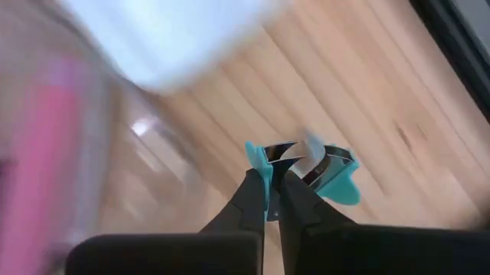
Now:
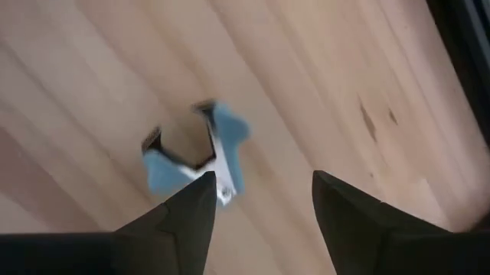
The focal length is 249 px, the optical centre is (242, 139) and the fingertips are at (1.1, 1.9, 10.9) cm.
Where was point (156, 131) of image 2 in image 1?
[278, 150]
